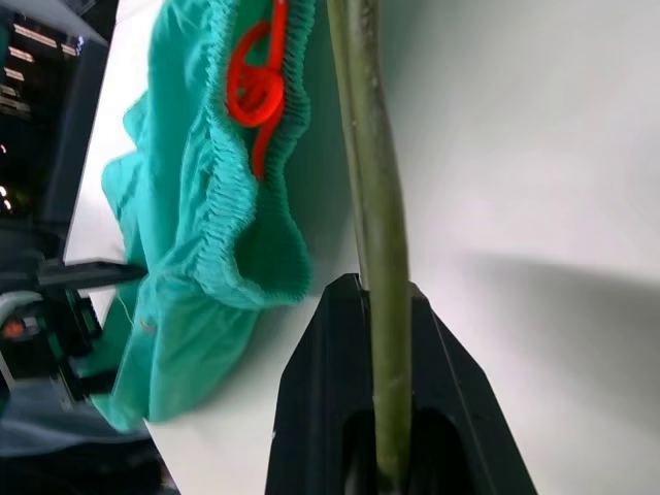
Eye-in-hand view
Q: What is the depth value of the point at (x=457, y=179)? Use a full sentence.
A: The distance from the camera to the point at (x=457, y=179) is 15.1 centimetres.
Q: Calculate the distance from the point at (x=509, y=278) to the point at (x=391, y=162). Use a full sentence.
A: The distance from the point at (x=509, y=278) to the point at (x=391, y=162) is 9.6 centimetres.
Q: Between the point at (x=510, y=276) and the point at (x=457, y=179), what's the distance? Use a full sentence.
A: The segment joining the point at (x=510, y=276) and the point at (x=457, y=179) has a length of 4.1 centimetres.
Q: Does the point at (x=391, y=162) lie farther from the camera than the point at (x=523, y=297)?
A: no
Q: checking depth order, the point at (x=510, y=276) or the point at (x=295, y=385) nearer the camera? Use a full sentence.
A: Weighing the point at (x=510, y=276) against the point at (x=295, y=385) for camera distance, the nearer is the point at (x=295, y=385).
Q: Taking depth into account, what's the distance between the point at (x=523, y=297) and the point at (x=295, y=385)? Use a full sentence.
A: distance from the point at (x=523, y=297) to the point at (x=295, y=385) is roughly 9.8 centimetres
